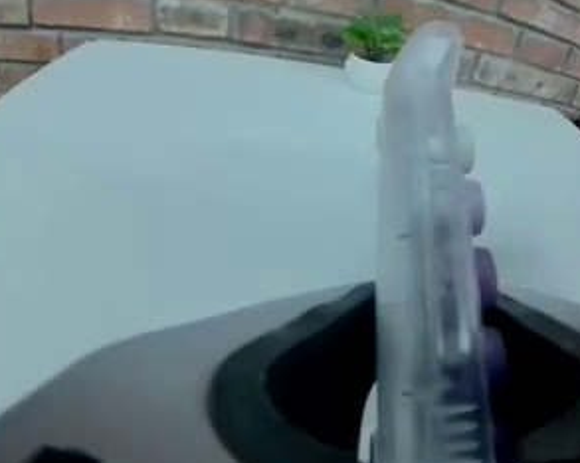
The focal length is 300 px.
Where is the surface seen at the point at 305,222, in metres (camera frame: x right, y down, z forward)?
(0.010, -0.006, 0.211)

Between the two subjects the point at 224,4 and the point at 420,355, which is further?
the point at 224,4

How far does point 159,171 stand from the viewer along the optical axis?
0.237 m

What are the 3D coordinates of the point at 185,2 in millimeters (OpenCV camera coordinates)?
(-164, -279, 341)

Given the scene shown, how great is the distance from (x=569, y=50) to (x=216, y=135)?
0.548 meters

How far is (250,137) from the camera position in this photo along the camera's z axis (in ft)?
0.877

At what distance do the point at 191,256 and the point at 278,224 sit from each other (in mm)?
57

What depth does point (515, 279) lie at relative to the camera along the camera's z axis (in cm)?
17.0

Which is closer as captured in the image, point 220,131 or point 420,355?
point 420,355

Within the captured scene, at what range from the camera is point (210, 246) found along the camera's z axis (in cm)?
20.0

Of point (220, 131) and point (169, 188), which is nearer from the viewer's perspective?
point (169, 188)

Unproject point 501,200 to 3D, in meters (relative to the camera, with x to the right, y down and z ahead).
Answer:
(0.181, -0.018, 0.218)

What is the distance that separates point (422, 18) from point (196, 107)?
1.008ft

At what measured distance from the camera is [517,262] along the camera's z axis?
0.587 ft

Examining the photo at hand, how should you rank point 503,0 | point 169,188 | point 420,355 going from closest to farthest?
1. point 420,355
2. point 169,188
3. point 503,0

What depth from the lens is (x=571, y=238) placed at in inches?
7.27

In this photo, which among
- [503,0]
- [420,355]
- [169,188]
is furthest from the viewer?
[503,0]

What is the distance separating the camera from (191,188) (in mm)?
228

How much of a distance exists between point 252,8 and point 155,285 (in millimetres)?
344

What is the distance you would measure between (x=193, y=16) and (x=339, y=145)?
0.287 m

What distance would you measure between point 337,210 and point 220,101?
17.7 centimetres

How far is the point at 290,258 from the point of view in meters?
0.195

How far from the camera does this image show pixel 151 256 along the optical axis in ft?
0.637
